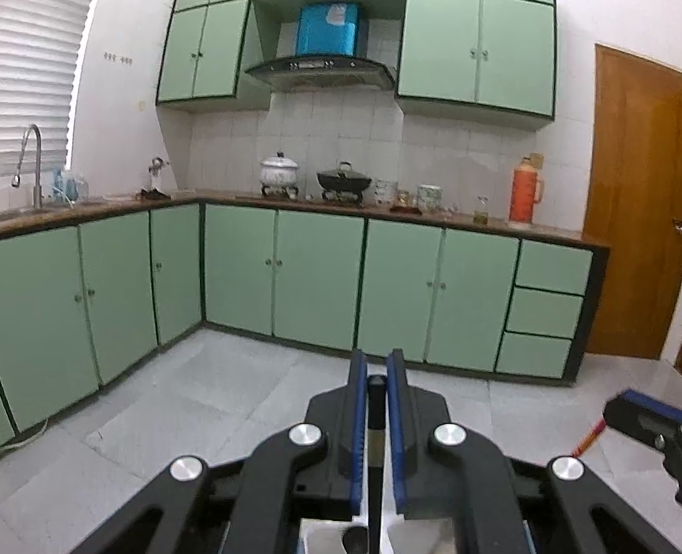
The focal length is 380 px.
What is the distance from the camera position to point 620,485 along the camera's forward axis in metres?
0.97

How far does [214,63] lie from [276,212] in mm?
1008

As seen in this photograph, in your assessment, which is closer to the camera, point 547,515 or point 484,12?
point 547,515

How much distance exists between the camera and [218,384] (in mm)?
1642

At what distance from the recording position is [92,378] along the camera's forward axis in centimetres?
131.2

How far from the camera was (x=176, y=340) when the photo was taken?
6.580 ft

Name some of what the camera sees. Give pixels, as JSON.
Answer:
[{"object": "black chopstick", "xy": [373, 532]}]

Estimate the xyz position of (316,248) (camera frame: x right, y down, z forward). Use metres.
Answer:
(-0.122, -0.139, 1.888)

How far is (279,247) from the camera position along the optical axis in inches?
76.56

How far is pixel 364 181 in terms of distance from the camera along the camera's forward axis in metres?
1.99

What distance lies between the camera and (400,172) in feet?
7.22

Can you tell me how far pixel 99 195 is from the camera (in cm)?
180.3

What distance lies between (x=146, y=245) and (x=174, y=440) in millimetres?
885

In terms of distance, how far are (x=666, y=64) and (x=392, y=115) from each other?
1947mm

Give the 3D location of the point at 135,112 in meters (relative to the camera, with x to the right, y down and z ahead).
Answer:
(-1.277, -0.983, 1.924)

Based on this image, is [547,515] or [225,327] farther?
[225,327]

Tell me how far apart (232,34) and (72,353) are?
72.53 inches
